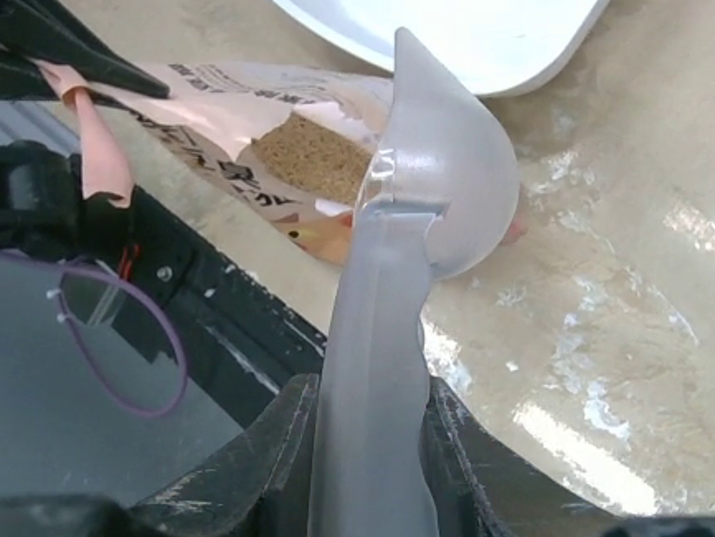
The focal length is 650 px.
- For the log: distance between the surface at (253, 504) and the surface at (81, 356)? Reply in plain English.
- The Euclidean distance from the surface at (253, 504) to the surface at (81, 356) measures 25.3 inches.
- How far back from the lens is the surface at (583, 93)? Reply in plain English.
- The range from the camera to the surface at (583, 93) is 18.6 inches.
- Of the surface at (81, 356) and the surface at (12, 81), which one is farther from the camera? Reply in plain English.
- Looking at the surface at (12, 81) and the surface at (81, 356), the one further back is the surface at (81, 356).
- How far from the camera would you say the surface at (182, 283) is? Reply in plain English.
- The camera depth at the surface at (182, 283) is 24.1 inches.
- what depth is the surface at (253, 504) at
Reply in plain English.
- Seen from the camera, the surface at (253, 504) lies at a depth of 2.9 inches.
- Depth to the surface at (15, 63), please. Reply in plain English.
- The image puts the surface at (15, 63) at a depth of 10.1 inches.
